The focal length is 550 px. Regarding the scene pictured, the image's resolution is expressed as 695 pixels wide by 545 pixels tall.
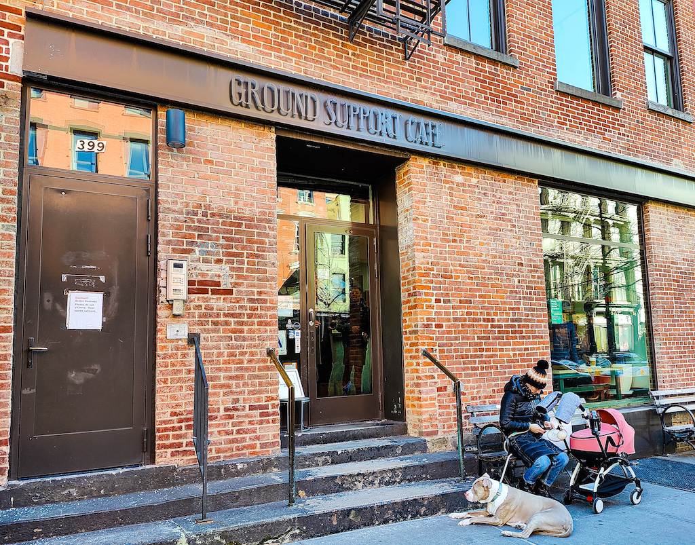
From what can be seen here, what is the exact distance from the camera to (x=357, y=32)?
632 centimetres

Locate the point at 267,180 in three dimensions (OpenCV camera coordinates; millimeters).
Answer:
(-815, -928, 5582)

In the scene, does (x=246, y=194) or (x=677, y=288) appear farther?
(x=677, y=288)

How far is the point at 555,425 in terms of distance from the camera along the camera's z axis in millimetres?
5340

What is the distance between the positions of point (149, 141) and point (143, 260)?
1.13 metres

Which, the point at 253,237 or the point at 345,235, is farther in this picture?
the point at 345,235

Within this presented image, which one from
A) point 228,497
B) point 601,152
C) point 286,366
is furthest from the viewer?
point 601,152

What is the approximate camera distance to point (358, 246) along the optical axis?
7023 mm

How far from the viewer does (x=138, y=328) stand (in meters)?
4.89

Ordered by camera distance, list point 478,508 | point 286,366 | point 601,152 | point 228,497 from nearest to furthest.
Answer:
point 228,497, point 478,508, point 286,366, point 601,152

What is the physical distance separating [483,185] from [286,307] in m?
2.98

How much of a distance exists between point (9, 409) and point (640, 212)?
352 inches

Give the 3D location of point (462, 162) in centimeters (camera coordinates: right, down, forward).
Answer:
(145, -138, 692)

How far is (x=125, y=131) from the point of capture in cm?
504

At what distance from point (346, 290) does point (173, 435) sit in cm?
279

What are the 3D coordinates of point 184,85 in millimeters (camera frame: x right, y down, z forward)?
(-1520, -1746, 5152)

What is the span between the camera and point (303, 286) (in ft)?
21.4

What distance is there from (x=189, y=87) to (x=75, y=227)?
1650 millimetres

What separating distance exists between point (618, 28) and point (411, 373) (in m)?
6.73

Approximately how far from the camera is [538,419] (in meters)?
5.45

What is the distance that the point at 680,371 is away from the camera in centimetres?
865

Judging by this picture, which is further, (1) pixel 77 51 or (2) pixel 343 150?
(2) pixel 343 150

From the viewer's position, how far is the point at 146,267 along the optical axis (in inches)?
196
